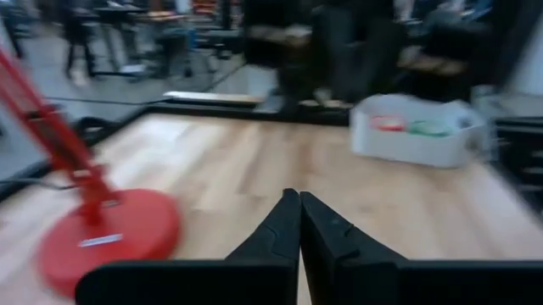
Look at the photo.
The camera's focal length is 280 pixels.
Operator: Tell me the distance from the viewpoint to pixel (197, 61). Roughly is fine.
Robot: 344cm.
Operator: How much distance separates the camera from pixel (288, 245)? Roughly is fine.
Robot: 6cm.
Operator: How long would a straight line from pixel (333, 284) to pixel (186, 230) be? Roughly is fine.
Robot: 31cm.
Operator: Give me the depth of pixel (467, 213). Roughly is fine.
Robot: 37cm.
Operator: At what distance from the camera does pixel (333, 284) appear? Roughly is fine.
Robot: 6cm.
